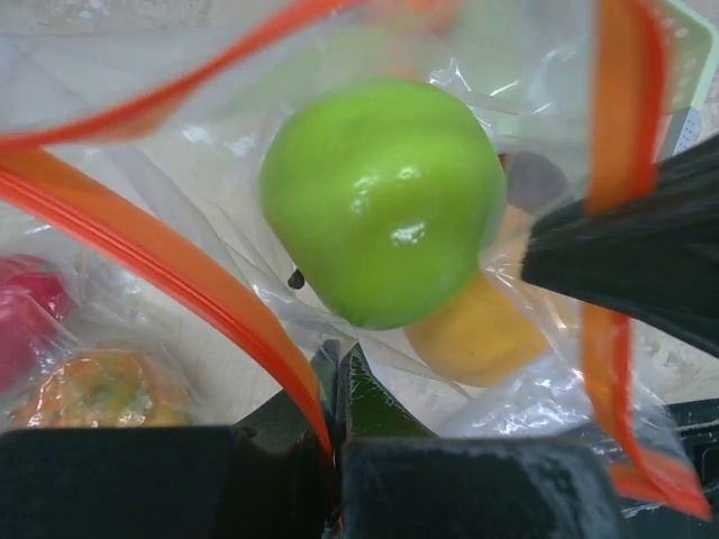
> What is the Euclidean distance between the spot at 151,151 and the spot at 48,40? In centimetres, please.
9.8 cm
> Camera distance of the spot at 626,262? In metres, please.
0.095 m
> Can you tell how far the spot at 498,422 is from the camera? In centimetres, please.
38.4 cm
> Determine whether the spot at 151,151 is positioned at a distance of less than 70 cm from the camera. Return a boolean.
True
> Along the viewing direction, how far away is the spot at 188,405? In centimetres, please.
27.9 cm
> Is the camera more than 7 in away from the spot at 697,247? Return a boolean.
False
